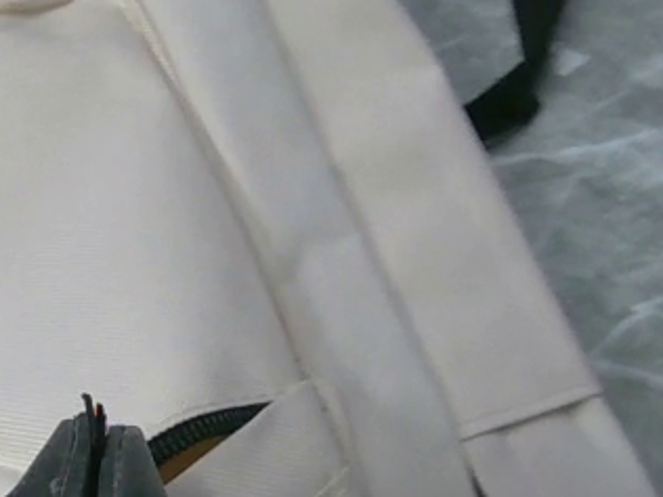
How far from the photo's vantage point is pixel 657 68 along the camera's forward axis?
331 millimetres

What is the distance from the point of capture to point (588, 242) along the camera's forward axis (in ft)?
1.02

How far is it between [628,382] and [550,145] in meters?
0.08

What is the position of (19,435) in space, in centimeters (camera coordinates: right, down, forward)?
(-6.6, 4.0, 18.4)

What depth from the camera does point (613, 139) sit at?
1.060 feet

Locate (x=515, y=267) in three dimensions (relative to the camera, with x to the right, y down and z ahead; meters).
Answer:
(0.042, 0.005, 0.229)

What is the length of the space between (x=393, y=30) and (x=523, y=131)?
88mm

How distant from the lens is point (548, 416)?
0.22m

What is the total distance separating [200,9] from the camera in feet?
0.81

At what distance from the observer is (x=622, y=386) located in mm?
296

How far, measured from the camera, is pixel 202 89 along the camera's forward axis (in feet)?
0.77

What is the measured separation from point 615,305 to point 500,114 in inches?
2.89

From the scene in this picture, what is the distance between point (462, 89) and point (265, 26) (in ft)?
0.34

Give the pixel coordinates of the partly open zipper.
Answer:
[212,428]

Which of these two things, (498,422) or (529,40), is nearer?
(498,422)

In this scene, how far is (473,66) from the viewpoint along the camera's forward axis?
1.098 feet
